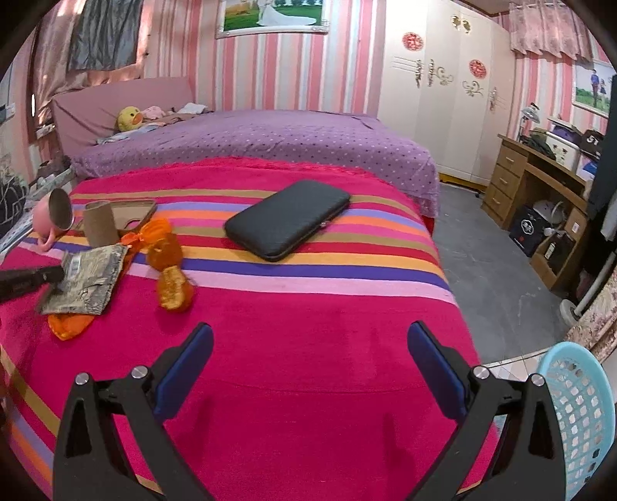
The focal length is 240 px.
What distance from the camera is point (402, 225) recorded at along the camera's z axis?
284mm

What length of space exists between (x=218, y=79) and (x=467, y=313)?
3.274 metres

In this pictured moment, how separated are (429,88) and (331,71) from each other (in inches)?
44.28

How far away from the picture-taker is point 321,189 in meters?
0.304

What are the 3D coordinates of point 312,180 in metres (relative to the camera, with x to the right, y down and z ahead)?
(0.005, -0.102, 0.324)

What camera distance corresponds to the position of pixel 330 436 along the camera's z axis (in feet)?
0.338

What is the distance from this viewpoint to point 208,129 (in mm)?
1073

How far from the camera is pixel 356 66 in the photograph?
205.1 centimetres

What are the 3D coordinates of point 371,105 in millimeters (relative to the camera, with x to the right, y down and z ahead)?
(704, -1661, 2239)

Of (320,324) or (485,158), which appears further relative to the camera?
(485,158)

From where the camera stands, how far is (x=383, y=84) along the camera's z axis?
5.561 ft

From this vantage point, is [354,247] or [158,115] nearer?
[354,247]

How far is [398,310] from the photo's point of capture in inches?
6.98

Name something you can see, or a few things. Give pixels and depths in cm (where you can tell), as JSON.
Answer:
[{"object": "desk", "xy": [540, 180]}, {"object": "light blue basket", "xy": [574, 416]}, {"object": "black wallet", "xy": [287, 219], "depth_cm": 24.9}, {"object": "wrapper", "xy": [89, 278]}]

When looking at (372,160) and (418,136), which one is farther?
(418,136)

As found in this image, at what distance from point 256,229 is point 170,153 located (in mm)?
958

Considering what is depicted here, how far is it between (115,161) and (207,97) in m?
2.068

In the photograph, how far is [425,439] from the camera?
96mm
